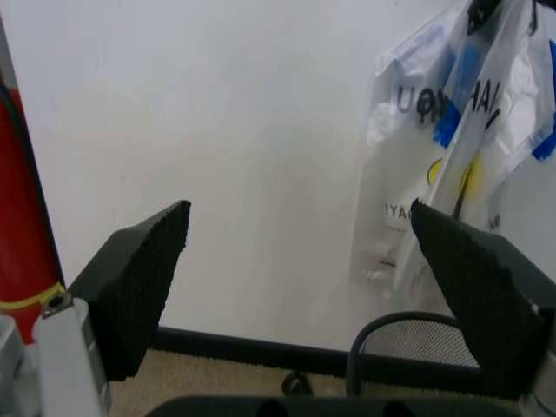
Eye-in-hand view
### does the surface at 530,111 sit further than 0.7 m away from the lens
nope

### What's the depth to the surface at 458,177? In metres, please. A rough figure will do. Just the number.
0.40

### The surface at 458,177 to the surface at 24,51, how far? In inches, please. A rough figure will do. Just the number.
29

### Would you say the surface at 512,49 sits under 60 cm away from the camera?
yep

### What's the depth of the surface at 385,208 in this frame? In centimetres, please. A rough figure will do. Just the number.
48

